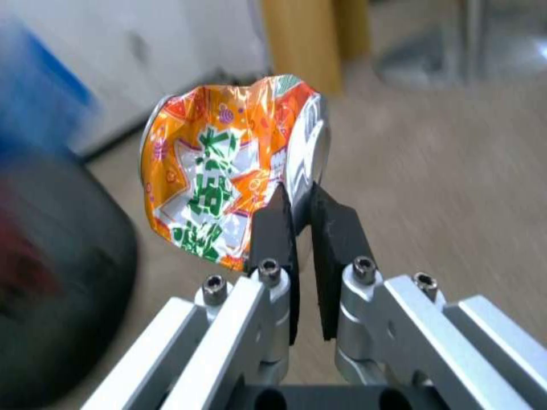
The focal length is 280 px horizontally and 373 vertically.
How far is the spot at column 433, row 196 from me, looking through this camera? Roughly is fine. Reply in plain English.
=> Looks like 332 mm.
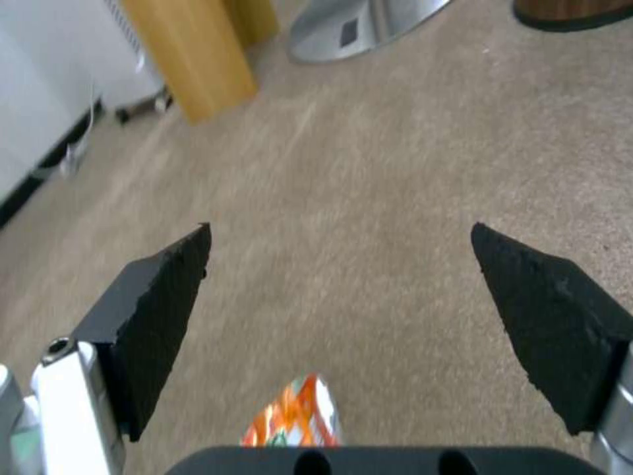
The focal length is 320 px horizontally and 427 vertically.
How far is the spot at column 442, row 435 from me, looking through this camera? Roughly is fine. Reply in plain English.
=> Looks like 281 mm.
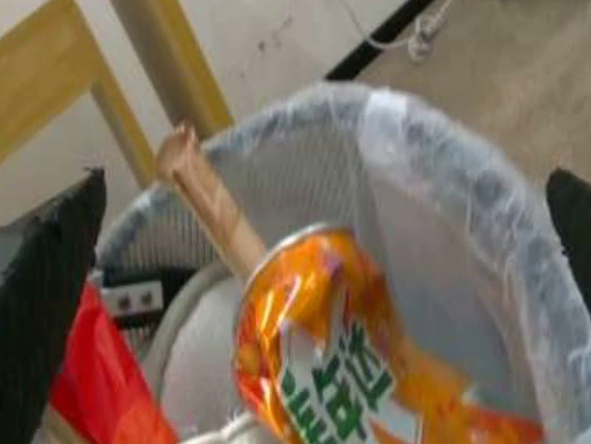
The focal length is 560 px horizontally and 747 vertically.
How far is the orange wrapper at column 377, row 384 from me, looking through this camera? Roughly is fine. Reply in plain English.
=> Looks like 158 mm.
